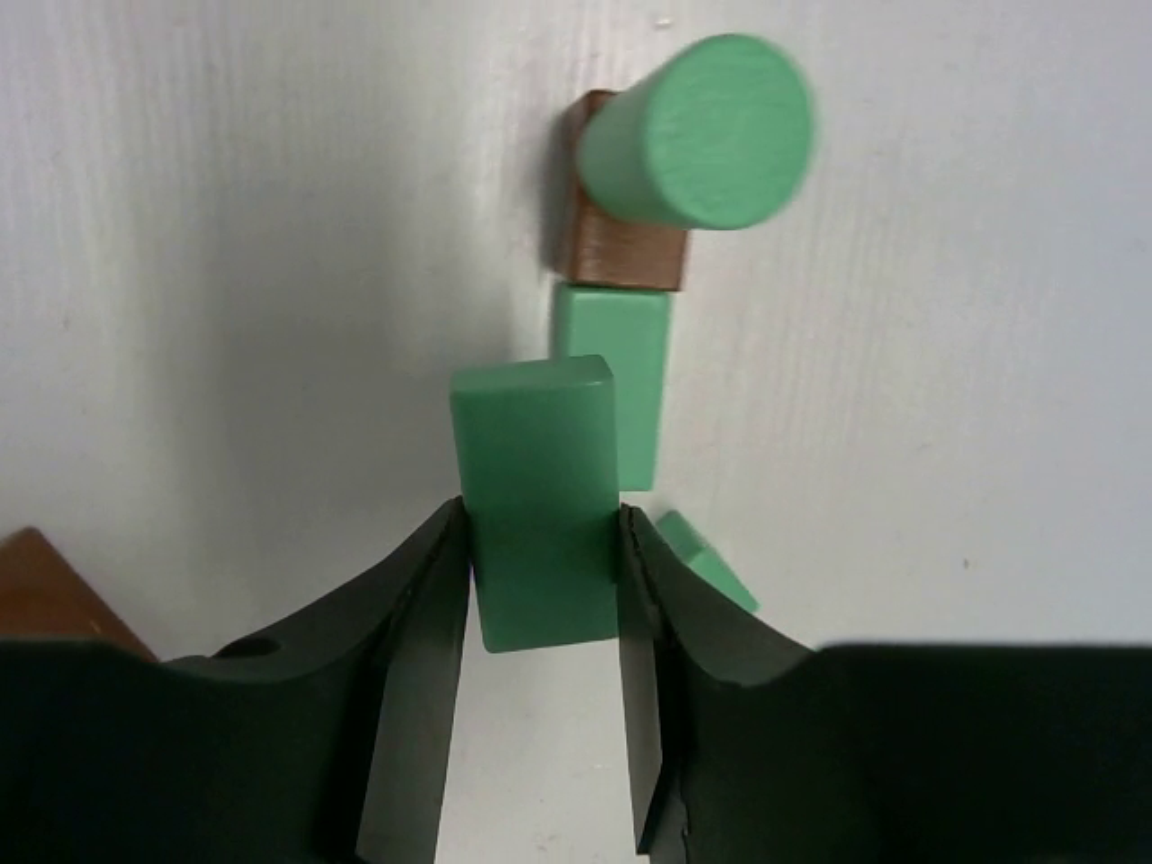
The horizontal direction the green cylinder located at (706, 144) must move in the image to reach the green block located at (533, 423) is left.
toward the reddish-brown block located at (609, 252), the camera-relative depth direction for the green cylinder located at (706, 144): farther
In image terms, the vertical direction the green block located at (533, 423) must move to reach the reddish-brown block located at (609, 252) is up.
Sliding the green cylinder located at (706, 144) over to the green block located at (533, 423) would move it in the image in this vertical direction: down.
